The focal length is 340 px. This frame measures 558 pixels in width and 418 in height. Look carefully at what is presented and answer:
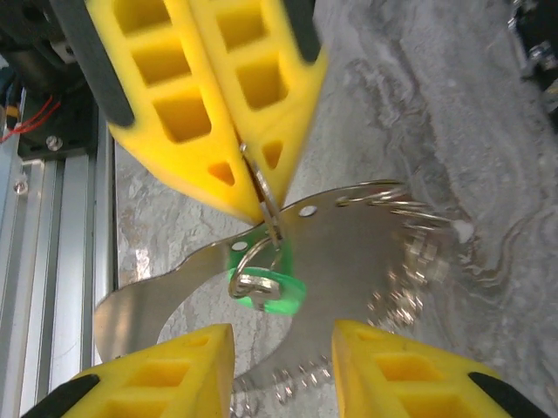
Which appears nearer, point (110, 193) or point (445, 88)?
point (110, 193)

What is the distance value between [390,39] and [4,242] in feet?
1.479

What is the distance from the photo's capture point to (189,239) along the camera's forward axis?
28.8 centimetres

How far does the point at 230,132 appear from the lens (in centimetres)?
7.6

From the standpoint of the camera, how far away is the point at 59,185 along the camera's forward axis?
1.034 feet

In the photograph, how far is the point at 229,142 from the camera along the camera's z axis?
0.250 feet

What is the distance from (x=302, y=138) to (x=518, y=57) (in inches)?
17.40

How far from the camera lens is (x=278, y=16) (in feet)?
0.246

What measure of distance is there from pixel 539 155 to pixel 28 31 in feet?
1.540

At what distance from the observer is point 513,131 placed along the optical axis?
1.126 ft

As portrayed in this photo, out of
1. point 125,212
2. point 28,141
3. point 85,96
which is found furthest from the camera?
point 85,96

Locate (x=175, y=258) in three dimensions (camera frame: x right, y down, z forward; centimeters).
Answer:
(-8.6, 4.0, 28.1)

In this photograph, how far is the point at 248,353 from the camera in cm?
24.7

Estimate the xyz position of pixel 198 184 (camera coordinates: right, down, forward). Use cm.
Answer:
(-1.9, -0.6, 7.7)

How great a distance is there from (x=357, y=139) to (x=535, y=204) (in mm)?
170

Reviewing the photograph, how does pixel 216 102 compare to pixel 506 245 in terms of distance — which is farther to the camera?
pixel 506 245

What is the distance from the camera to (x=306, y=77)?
0.078 meters
